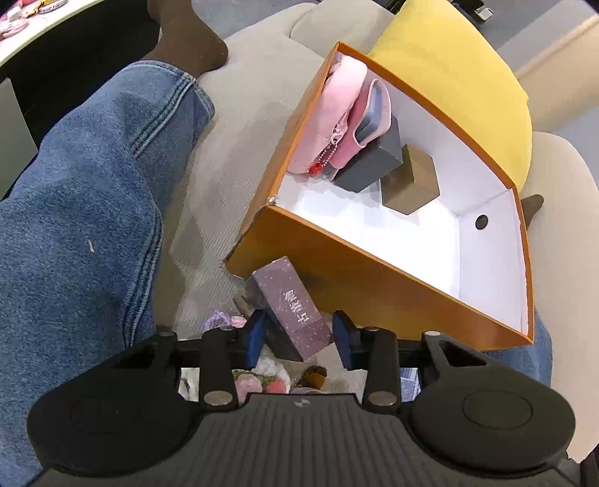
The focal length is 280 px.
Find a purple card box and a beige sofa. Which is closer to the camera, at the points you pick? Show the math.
Purple card box: at (290, 304), depth ≈ 13.6 cm
Beige sofa: at (239, 123), depth ≈ 29.2 cm
Compare the depths: 13.6 < 29.2
Answer: purple card box
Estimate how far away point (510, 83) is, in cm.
38.6
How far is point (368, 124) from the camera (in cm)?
21.9
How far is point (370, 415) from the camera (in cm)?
5.4
